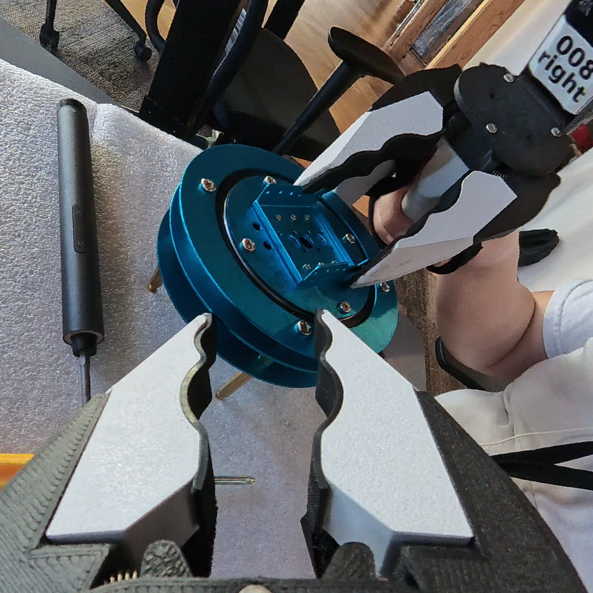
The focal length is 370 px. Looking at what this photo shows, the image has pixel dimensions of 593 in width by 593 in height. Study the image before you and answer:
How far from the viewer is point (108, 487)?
6.4 centimetres

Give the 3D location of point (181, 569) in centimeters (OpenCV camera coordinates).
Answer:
(-1.8, 4.2, 5.1)

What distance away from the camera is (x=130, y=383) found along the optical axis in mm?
92

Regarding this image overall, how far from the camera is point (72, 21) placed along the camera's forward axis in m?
1.540

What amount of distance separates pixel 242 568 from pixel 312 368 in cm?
9.4

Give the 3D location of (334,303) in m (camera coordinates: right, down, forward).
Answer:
(0.016, 0.005, 0.168)

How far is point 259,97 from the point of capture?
1.060 meters

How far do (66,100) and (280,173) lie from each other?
13.5 centimetres

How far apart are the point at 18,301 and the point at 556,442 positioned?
37.8 centimetres

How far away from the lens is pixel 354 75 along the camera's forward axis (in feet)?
2.988

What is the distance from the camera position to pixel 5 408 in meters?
0.131

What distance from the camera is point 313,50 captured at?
3.271 meters

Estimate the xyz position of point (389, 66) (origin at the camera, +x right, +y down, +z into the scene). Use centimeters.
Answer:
(20.3, -49.8, 94.0)

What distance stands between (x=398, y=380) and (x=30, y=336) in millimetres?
152

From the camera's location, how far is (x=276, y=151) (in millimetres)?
1012

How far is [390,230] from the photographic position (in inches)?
10.71

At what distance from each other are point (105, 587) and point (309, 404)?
0.186 meters
